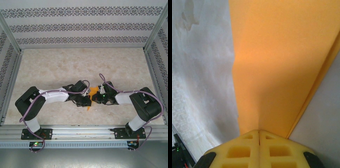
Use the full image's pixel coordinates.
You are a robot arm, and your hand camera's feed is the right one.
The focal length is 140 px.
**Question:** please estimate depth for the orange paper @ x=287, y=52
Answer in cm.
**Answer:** 6.2 cm.

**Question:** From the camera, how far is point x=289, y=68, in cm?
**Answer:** 6.3 cm.

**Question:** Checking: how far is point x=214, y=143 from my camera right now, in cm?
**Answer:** 18.0 cm.

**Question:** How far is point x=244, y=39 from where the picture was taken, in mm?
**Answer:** 81 mm.

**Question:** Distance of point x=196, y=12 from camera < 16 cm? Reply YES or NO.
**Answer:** YES.

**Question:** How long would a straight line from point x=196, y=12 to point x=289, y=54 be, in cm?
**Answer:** 10.5 cm.

